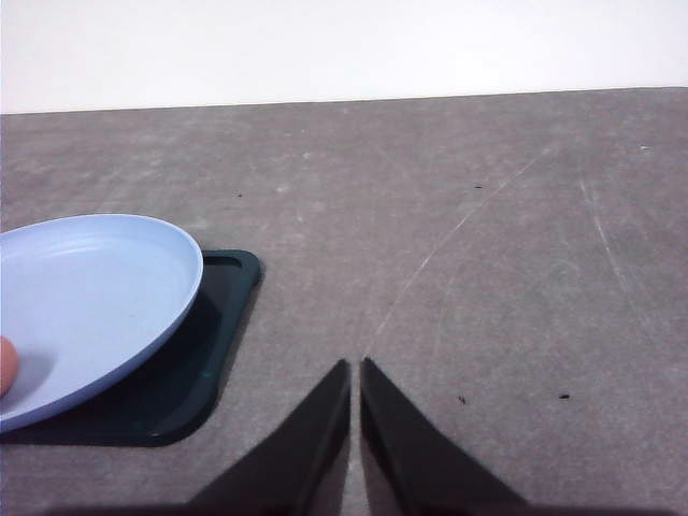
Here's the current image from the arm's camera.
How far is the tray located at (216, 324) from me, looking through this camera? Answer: It's about 30.5 cm away.
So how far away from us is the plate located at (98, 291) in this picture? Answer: It's roughly 33.0 cm from the lens.
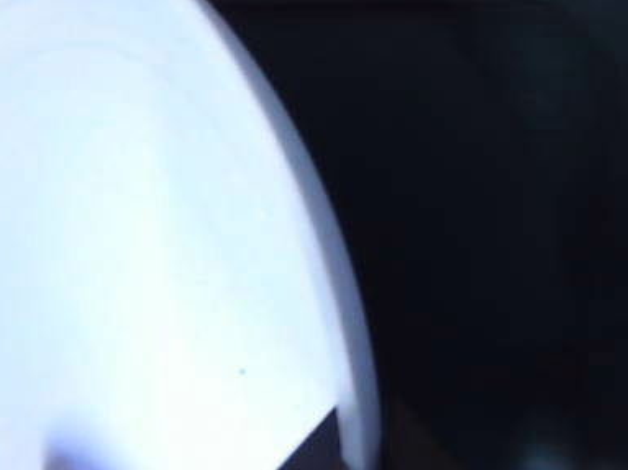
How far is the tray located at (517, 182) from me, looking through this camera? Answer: It's about 11.7 cm away.
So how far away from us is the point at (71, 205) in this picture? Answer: It's roughly 17.5 cm from the lens.
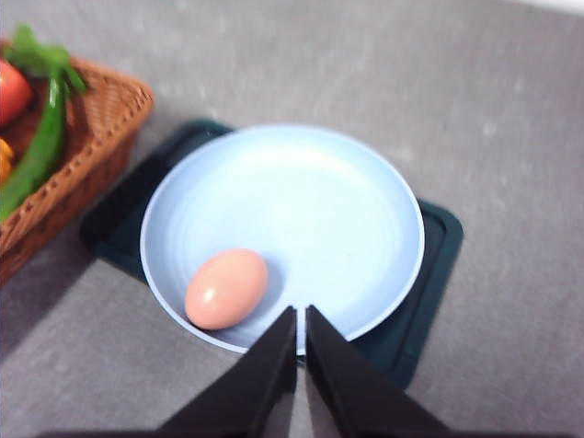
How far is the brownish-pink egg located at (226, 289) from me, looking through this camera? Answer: It's about 25.1 cm away.
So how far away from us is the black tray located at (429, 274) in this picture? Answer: It's roughly 29.7 cm from the lens.
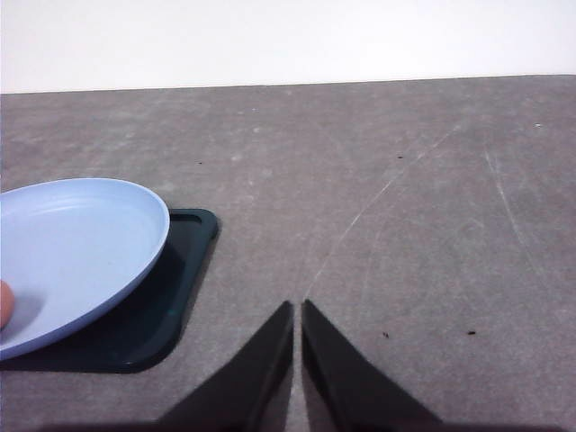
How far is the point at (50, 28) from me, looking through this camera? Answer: It's about 63.8 cm away.
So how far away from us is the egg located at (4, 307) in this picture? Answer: It's roughly 25.0 cm from the lens.
